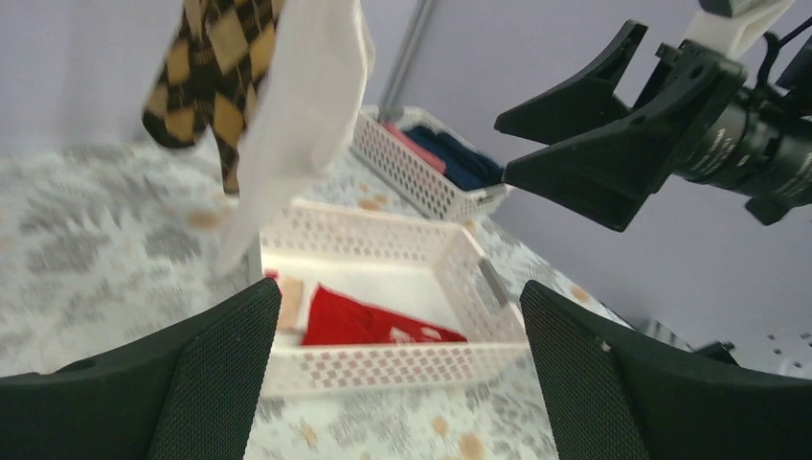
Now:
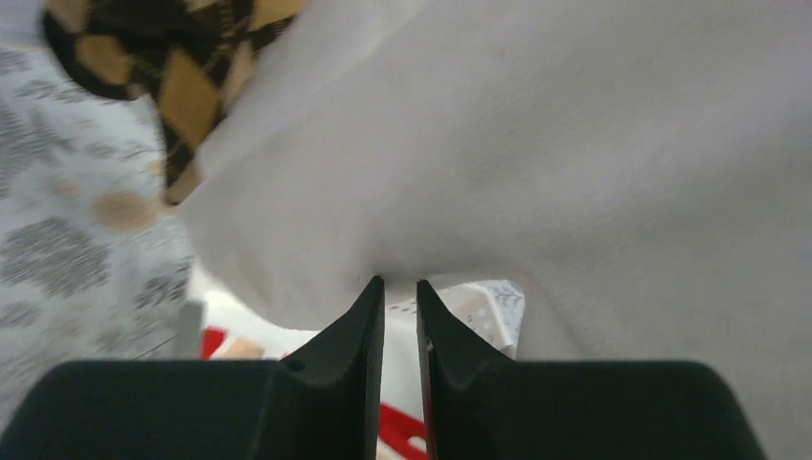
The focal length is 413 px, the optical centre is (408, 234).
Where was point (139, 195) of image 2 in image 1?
[210, 211]
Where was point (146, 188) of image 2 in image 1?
[213, 206]
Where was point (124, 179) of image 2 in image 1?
[199, 203]
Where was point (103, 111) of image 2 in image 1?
[179, 170]
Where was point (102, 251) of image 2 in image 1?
[196, 240]
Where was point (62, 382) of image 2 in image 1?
on the gripper
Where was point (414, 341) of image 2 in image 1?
[419, 277]
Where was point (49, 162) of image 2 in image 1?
[157, 200]
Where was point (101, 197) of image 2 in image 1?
[189, 214]
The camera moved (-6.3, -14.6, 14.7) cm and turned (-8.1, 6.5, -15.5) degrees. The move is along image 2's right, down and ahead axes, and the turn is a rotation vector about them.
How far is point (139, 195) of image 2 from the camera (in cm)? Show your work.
In image 1: (210, 211)
Lens distortion: small
Without the rotation = (210, 211) rotated by (8.1, -6.5, 15.5) degrees = (166, 85)
Shift in y = 85 - 195 = -110 px
Pixels from centre = 85 - 234 = -149 px
Depth = (focal length * move down - pixels from centre * move ahead) / shift = (413 * (-14.6) - (-149) * 14.7) / (-110) = (-6029.8 - (-2190.3)) / (-110) = -3839.5 / (-110) = 34.9 cm
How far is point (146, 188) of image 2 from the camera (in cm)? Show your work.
In image 1: (213, 206)
Lens distortion: small
Without the rotation = (213, 206) rotated by (8.1, -6.5, 15.5) degrees = (170, 80)
Shift in y = 80 - 188 = -108 px
Pixels from centre = 80 - 234 = -154 px
Depth = (focal length * move down - pixels from centre * move ahead) / shift = (413 * (-14.6) - (-154) * 14.7) / (-108) = (-6029.8 - (-2263.8)) / (-108) = -3766 / (-108) = 34.9 cm
